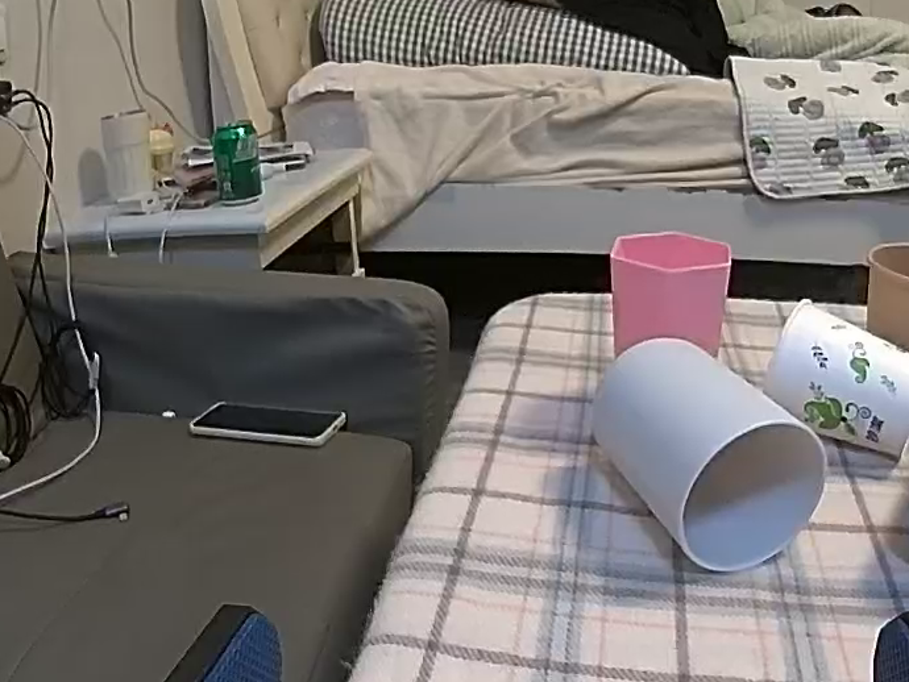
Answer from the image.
Rotate this picture by 180°. Which side is the phone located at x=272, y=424 on relative to the white cup located at x=710, y=453, left or right? -> right
In a horizontally mirrored copy of this shot, the phone sits on which side of the pink cup located at x=667, y=275, left or right? -> right
Cropping in from just one edge, from which edge, top or bottom, would the pink cup located at x=667, y=275 survive longer than the phone? -> bottom
Which way should I slide the crop box to centre the white cup located at x=710, y=453, right or left? -> right
If a ripple spread out evenly in all directions from the camera, which object would it pass second, the phone or the pink cup located at x=667, y=275? -> the phone
In image coordinates where y increases downward, which object has the bigger y value: the phone or the pink cup located at x=667, y=275? -> the phone
